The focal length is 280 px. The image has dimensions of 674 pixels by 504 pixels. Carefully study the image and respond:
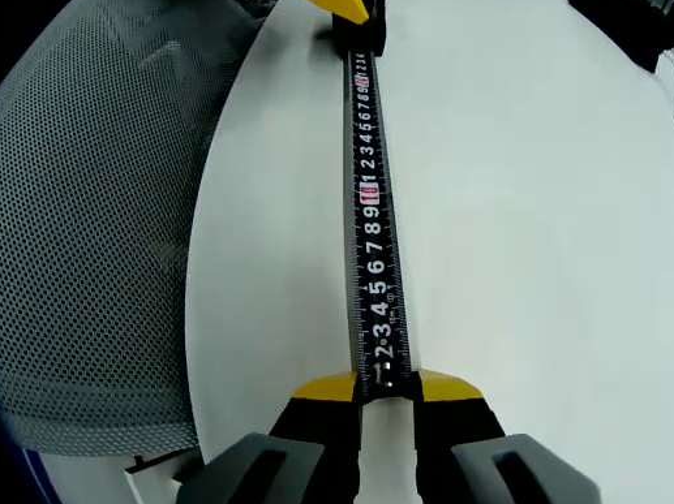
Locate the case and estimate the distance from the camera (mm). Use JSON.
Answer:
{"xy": [363, 35], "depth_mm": 178}

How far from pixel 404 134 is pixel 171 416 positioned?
240mm

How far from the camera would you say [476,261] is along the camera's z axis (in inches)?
5.38

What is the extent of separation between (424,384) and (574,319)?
0.109 metres

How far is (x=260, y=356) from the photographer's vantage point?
14.3cm

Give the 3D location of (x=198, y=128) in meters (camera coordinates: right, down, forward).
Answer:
(-0.128, -0.108, 0.209)

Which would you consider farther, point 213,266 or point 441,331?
point 213,266

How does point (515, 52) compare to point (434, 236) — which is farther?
point (515, 52)

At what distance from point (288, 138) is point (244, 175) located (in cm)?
4.0

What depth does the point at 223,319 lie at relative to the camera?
0.502ft

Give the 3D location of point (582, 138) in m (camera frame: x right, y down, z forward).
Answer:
(0.195, -0.093, 0.144)

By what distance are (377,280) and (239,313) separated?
3.26 inches

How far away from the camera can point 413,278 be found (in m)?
0.140

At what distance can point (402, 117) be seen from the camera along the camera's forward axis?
17.2cm

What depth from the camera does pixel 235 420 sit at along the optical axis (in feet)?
0.442

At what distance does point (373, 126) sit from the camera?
15.8 centimetres

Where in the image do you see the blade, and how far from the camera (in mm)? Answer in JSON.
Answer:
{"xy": [369, 202], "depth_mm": 142}

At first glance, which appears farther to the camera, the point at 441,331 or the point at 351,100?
the point at 351,100

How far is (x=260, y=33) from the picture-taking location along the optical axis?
25.3cm
